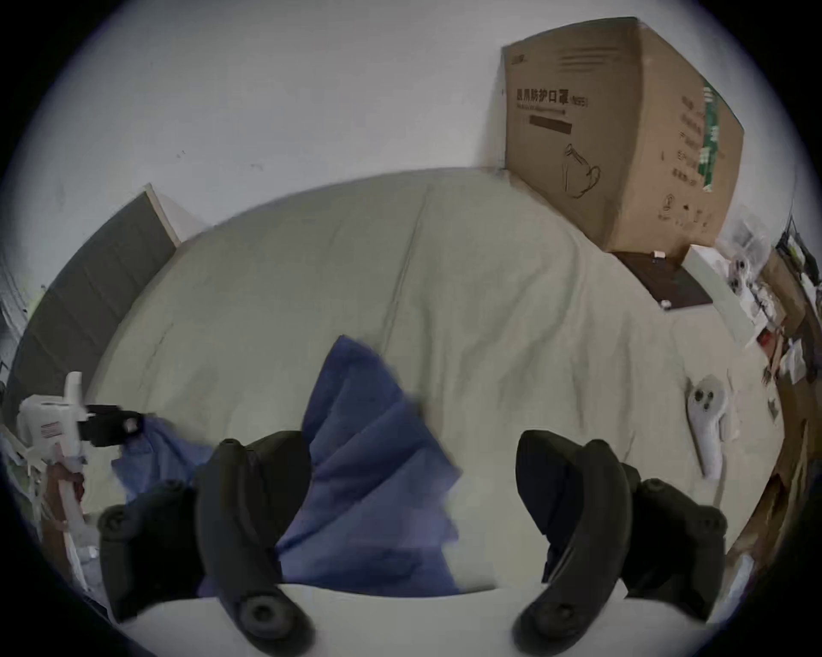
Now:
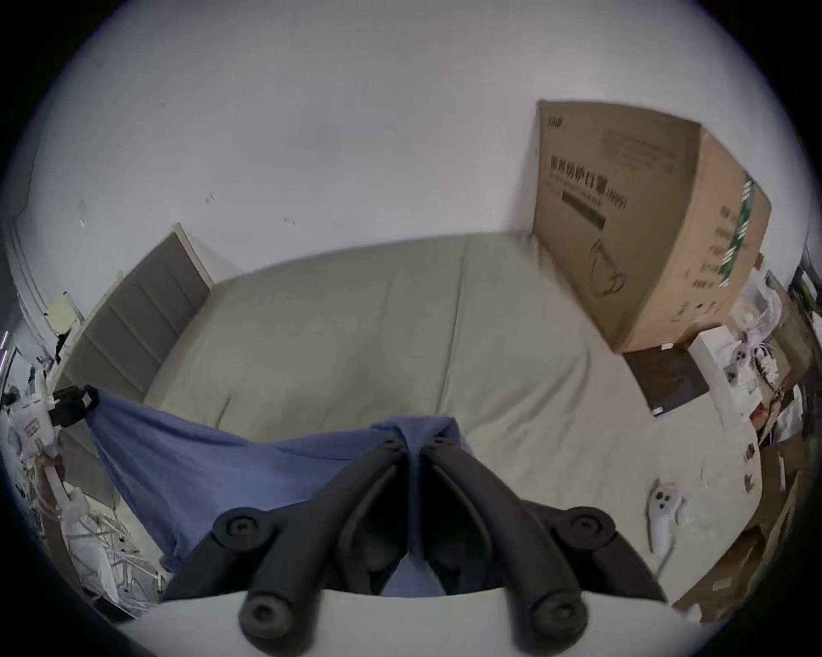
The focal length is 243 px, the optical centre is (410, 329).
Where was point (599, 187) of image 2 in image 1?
[562, 98]
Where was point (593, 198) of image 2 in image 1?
[557, 110]
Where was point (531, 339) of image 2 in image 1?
[507, 232]
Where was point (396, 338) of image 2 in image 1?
[353, 239]
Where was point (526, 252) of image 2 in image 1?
[497, 178]
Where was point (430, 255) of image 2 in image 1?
[396, 182]
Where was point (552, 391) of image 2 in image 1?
[539, 273]
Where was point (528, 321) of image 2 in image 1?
[502, 220]
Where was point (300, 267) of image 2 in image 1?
[265, 210]
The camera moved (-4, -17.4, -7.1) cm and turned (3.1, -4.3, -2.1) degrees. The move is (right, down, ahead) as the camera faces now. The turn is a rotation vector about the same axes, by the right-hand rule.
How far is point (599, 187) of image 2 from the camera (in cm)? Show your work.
Match in image 1: (562, 98)
Lens distortion: too large to triangulate
Estimated depth: about 37.7 cm
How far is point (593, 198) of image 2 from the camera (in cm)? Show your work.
Match in image 1: (557, 110)
Lens distortion: too large to triangulate
Estimated depth: about 41.4 cm
